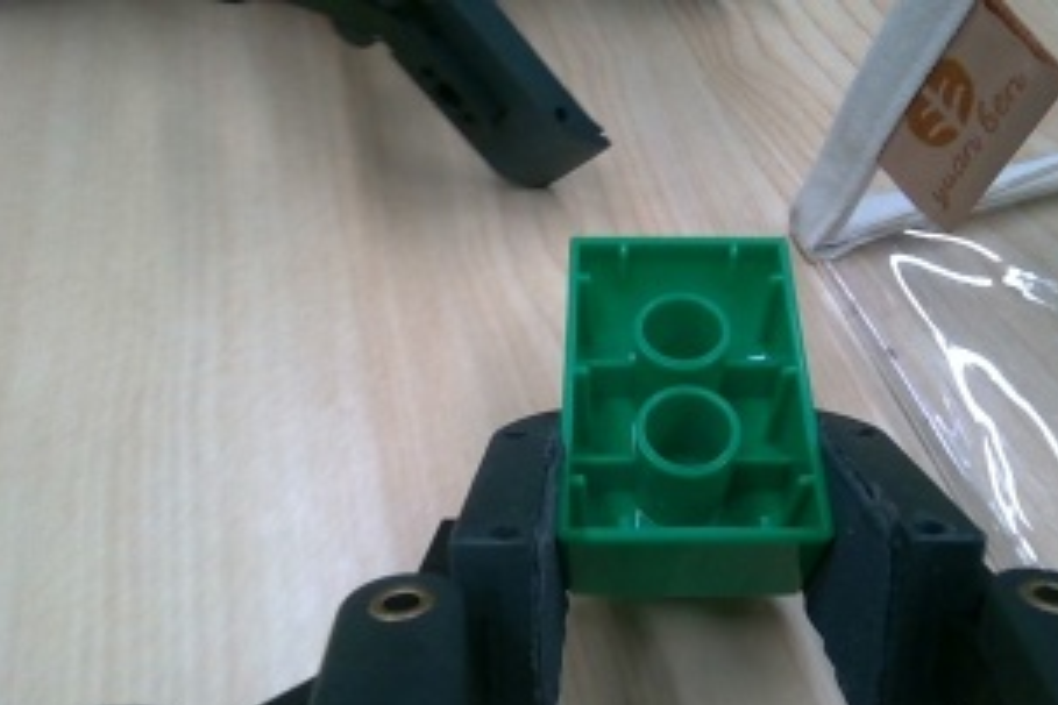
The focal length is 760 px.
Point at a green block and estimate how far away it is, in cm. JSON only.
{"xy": [651, 444], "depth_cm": 8.9}
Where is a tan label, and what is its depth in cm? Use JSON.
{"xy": [993, 82], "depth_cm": 10.5}
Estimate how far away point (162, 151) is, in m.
0.168
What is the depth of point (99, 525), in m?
0.120
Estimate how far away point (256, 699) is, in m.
0.106
